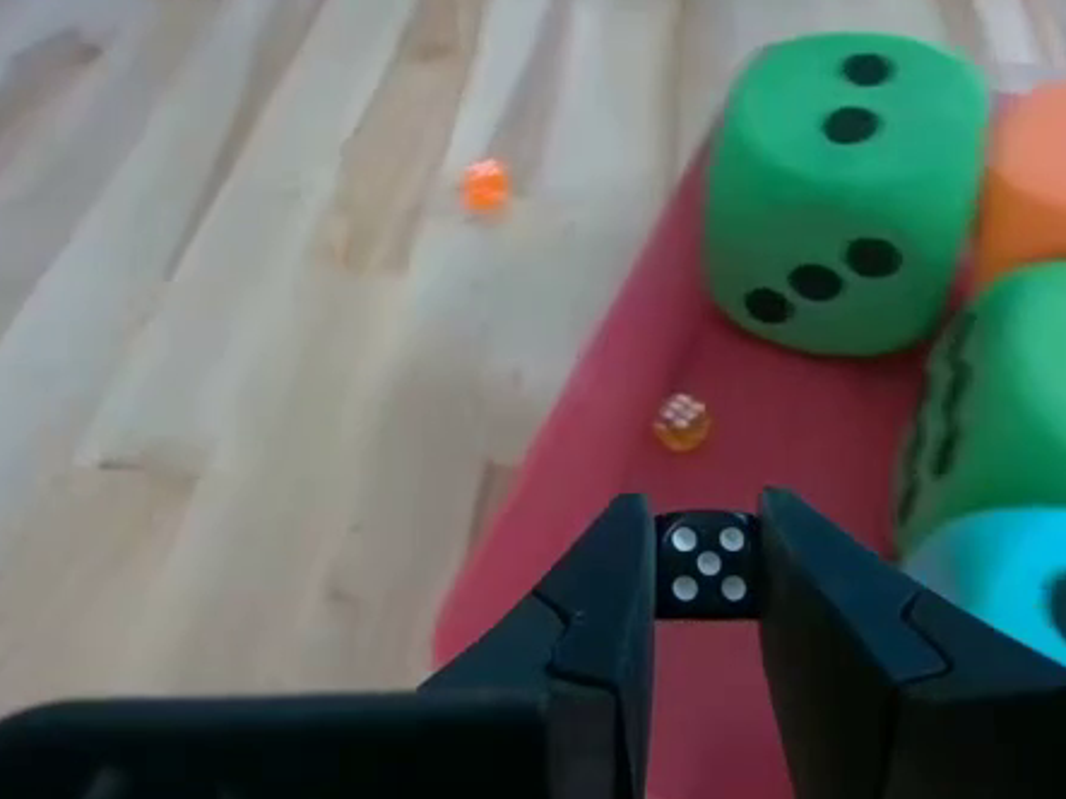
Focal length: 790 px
1. If the image were mistakenly rotated a full 360 degrees, which side of centre would the green foam die @ (843, 191) land on, left or right?
Right.
2. If the camera moved only as far as the tiny black die @ (706, 571) is away, would it still fall short of the small orange die @ (684, 419)?
Yes.
3. Suppose the green foam die @ (843, 191) gets flicked horizontally so it crosses the whole picture before leaving. Does it go left or right?
Left.
4. Rotate this image 180 degrees: would the tiny black die @ (706, 571) then appear higher than the small orange die @ (684, 419)?
Yes.
